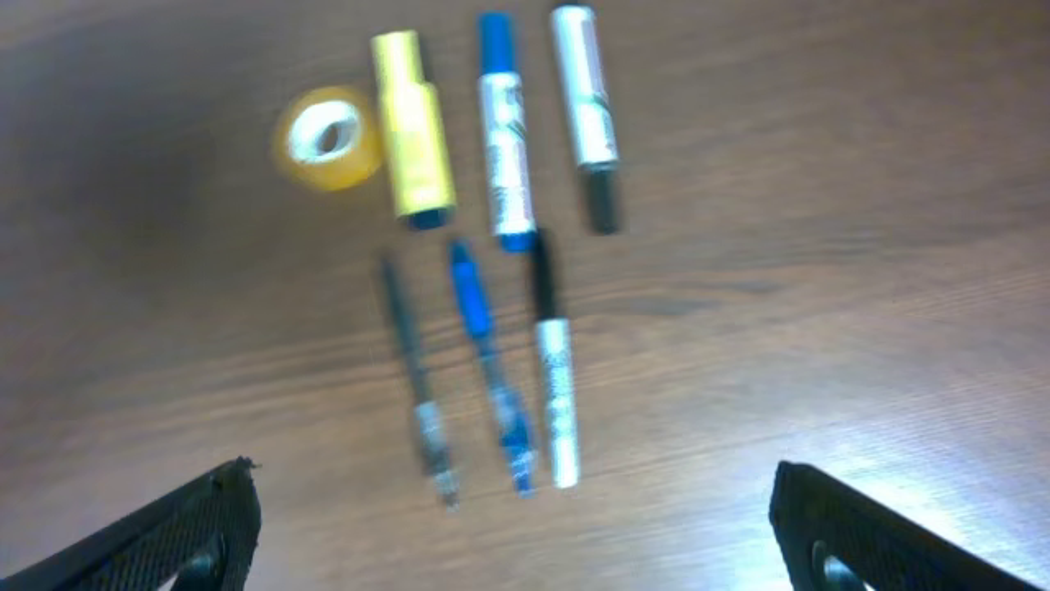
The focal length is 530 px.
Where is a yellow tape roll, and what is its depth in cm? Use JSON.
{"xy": [325, 138], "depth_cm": 31.7}
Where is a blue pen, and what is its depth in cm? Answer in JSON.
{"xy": [512, 419], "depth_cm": 28.3}
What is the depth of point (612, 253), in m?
0.296
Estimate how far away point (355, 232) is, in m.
0.311
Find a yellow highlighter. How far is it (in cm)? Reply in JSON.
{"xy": [414, 133], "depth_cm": 30.1}
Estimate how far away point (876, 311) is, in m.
0.280
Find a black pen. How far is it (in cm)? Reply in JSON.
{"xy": [552, 322], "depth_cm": 28.2}
